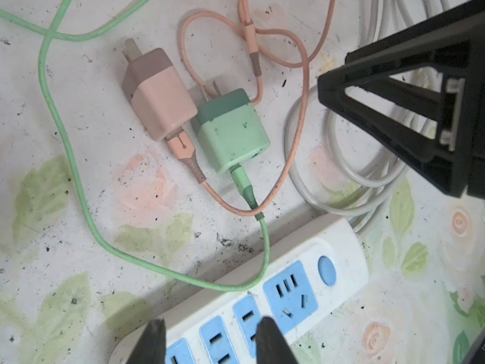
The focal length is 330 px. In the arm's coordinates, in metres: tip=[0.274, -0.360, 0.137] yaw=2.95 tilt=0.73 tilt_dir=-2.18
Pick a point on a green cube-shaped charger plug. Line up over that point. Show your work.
Green cube-shaped charger plug: at (225, 123)
Where the gripper would land: (146, 272)
Gap right in the picture ~ 0.047 m
Gap up in the picture ~ 0.095 m
Picture right, in the arm's axes = (cos(yaw), sin(yaw)) = (cos(2.95), sin(2.95)) = (-0.982, 0.190)
Picture up, in the arm's axes = (-sin(yaw), cos(yaw)) = (-0.190, -0.982)
Move = gap right * picture right + gap up * picture up = 0.047 * (-0.982, 0.190) + 0.095 * (-0.190, -0.982) = (-0.064, -0.084) m
New position = tip + move = (0.274, -0.360) + (-0.064, -0.084) = (0.210, -0.444) m
Distance to move = sqrt((-0.064)**2 + (-0.084)**2) = 0.106 m
Lined up already (within 0.02 m)? 0.106 >= 0.02, so no
